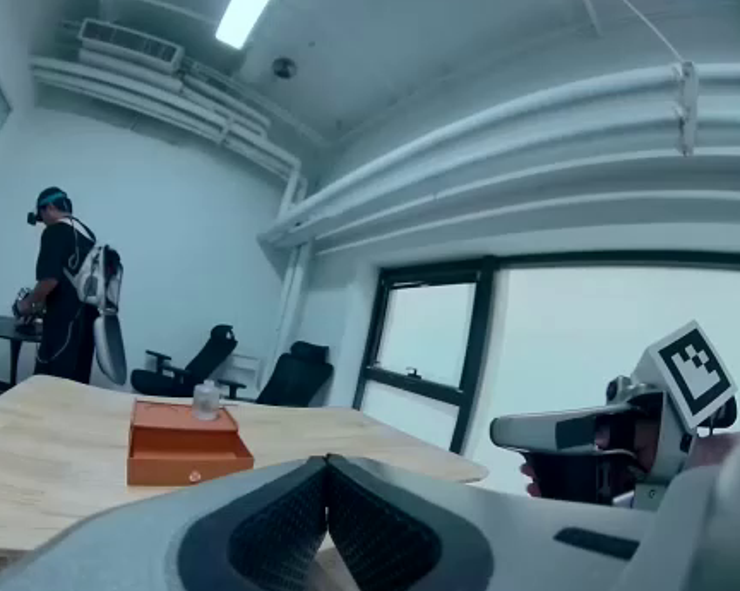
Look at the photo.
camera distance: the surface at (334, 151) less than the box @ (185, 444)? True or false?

false

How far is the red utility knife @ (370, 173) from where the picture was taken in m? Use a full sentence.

The camera can't see the red utility knife from here.

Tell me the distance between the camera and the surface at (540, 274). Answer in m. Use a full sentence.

The scene depth at the surface at (540, 274) is 1.45 m.

